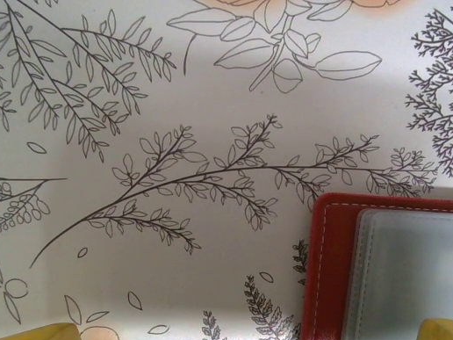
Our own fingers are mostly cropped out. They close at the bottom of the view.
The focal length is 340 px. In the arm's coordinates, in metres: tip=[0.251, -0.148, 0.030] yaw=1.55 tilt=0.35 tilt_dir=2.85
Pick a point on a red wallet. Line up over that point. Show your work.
Red wallet: pixel (338, 210)
Going straight down, the gripper lands at: (244, 310)
Gap right in the image: about 0.028 m
Gap up in the image: about 0.034 m
Image right, in the arm's axes = (cos(yaw), sin(yaw)) = (cos(1.55), sin(1.55)) = (0.021, 1.000)
Image up, in the arm's axes = (-sin(yaw), cos(yaw)) = (-1.000, 0.021)
Move = gap right * image right + gap up * image up = 0.028 * (0.021, 1.000) + 0.034 * (-1.000, 0.021) = (-0.033, 0.029) m
Goal = tip + move = (0.251, -0.148) + (-0.033, 0.029) = (0.218, -0.119) m
Distance to move = sqrt((-0.033)^2 + 0.029^2) = 0.044 m
Lined up before moving (within 0.02 m)? 0.044 >= 0.02, so no
